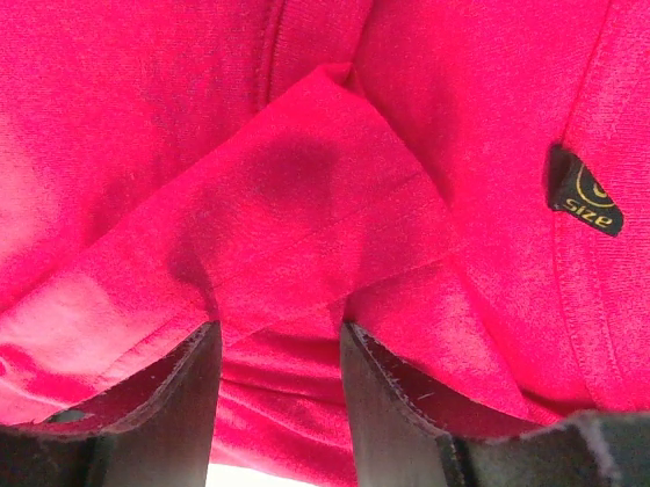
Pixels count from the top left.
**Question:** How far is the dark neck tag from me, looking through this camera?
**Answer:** The depth is 3.9 in.

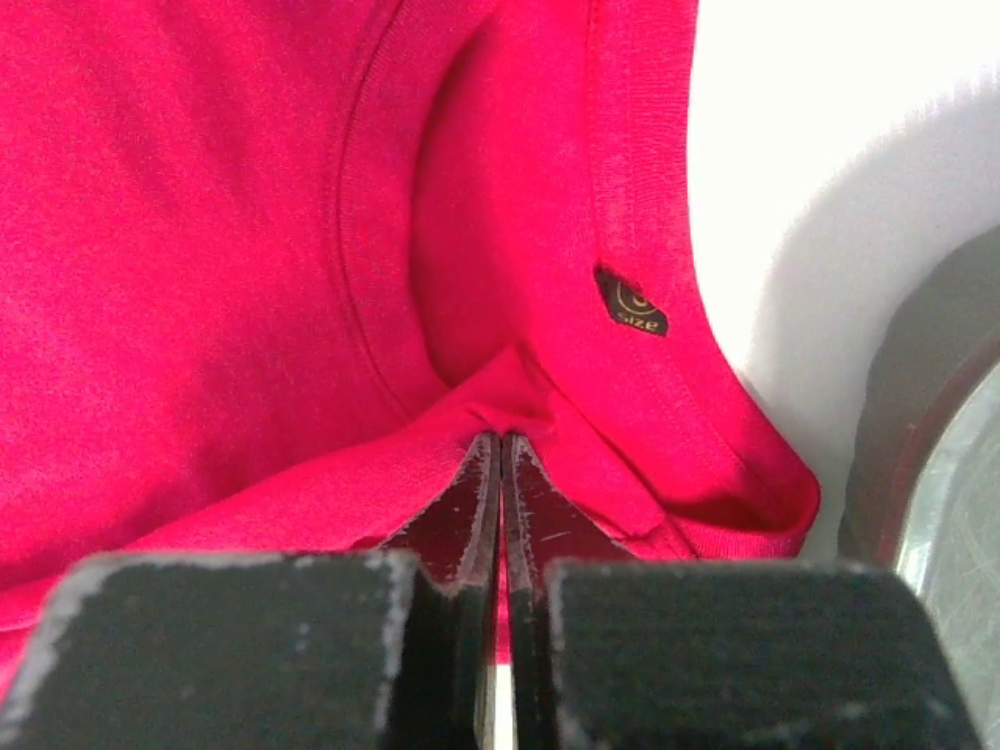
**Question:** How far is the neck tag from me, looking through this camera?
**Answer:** The depth is 6.3 in.

